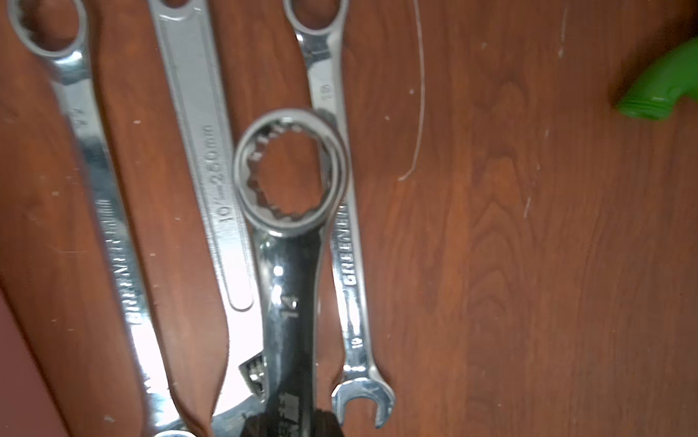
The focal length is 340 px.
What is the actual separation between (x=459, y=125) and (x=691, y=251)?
168mm

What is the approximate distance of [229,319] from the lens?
17.0 cm

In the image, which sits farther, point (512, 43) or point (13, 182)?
point (512, 43)

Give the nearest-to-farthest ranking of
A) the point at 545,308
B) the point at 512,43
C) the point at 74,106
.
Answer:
the point at 74,106 < the point at 512,43 < the point at 545,308

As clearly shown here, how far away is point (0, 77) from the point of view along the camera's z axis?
0.138 meters

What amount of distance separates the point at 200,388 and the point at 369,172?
150 millimetres

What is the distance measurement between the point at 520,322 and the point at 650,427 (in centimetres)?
13.4

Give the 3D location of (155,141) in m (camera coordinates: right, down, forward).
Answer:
(-0.096, -0.035, 0.157)

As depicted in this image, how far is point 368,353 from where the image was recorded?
0.196 metres

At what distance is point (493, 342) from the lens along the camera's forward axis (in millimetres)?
219

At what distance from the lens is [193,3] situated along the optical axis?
0.491 ft

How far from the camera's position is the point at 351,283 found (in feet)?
0.607

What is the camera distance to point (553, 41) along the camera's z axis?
0.194 metres

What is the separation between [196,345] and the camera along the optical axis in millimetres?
177

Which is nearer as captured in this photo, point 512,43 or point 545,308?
point 512,43

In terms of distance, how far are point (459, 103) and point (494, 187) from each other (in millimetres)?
47

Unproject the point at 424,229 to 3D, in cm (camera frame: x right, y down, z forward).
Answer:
(4.0, 0.6, 19.6)
